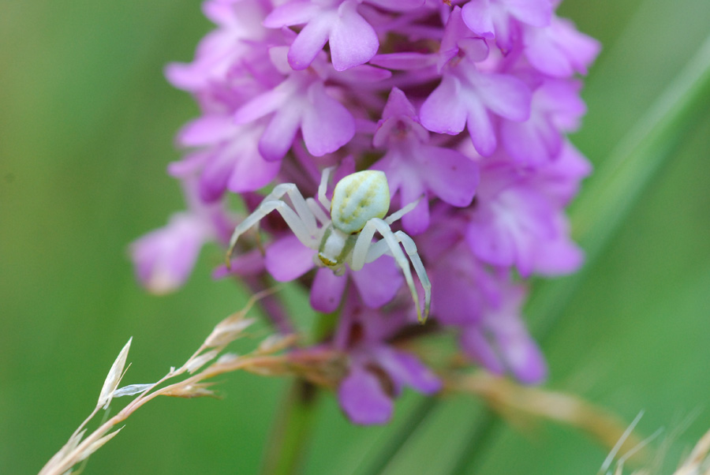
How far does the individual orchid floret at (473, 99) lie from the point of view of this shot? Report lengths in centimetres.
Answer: I'd say 8.6 cm.
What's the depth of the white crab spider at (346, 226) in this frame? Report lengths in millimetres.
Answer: About 89 mm from the camera.
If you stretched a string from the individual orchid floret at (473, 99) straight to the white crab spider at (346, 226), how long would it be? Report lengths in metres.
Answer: About 0.014 m, straight-line.
